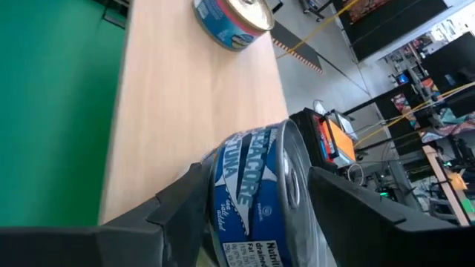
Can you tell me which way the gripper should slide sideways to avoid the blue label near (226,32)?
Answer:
Right.
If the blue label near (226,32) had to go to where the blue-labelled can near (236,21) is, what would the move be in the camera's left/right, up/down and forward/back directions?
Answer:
Right 0.4 in, then up 0.3 in, then back 0.4 in.
